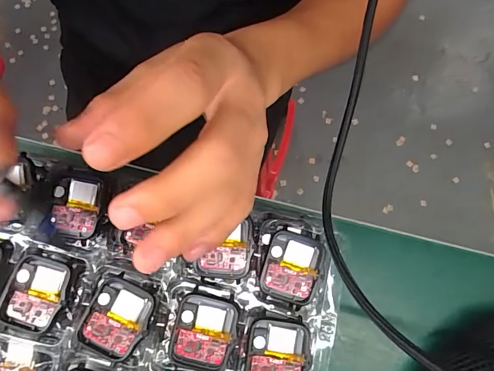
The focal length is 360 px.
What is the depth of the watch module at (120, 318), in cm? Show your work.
Edges: (134, 285), (101, 352)
Physical span ≈ 4.6 cm
Apparent span = √((134 - 101)² + (352 - 285)²) = 75 px
Distance from the camera = focal length × physical span / apparent span = 360 × 4.6 / 75 = 22.1 cm
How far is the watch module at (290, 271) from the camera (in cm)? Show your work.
Edges: (301, 234), (280, 299)
Physical span ≈ 4.4 cm
Apparent span = √((301 - 280)² + (299 - 234)²) = 68 px
Distance from the camera = focal length × physical span / apparent span = 360 × 4.4 / 68 = 23.3 cm
